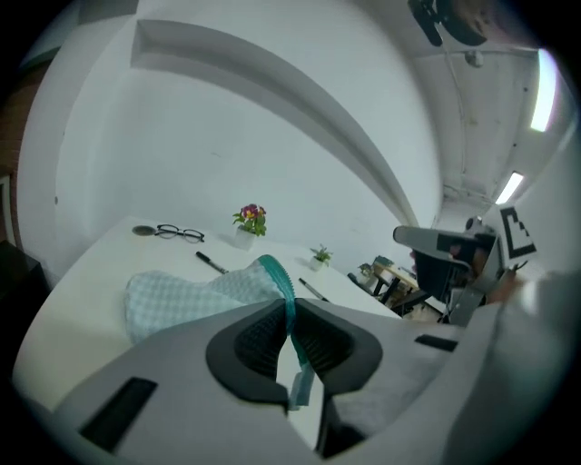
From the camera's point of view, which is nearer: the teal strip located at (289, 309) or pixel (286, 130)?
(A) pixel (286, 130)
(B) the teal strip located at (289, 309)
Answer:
(B) the teal strip located at (289, 309)
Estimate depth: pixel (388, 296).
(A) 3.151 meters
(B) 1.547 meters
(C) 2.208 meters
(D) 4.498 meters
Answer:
(B) 1.547 meters
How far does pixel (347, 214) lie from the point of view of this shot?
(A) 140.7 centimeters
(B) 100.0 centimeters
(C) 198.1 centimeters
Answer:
(B) 100.0 centimeters
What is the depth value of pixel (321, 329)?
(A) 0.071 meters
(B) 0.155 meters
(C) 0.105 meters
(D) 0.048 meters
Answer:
(A) 0.071 meters
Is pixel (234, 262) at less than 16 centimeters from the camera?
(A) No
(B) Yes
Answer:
(A) No
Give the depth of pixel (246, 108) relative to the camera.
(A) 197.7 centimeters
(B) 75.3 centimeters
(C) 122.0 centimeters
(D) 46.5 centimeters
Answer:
(D) 46.5 centimeters
